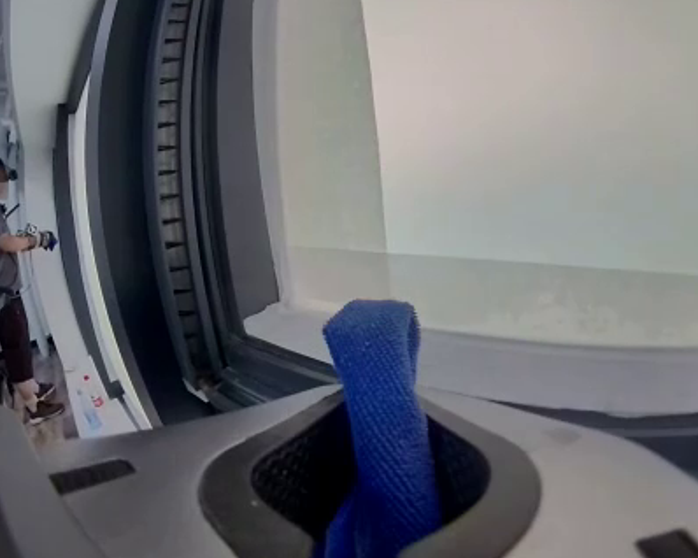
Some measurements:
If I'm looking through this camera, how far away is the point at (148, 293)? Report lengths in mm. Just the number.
158
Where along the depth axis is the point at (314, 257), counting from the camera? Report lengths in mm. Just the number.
187
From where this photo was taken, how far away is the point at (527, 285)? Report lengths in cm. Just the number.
11.9
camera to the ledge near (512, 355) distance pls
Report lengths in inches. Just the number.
4.6
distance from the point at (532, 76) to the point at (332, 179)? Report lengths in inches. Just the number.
5.0
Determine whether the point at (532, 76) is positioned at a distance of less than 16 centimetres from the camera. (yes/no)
Yes
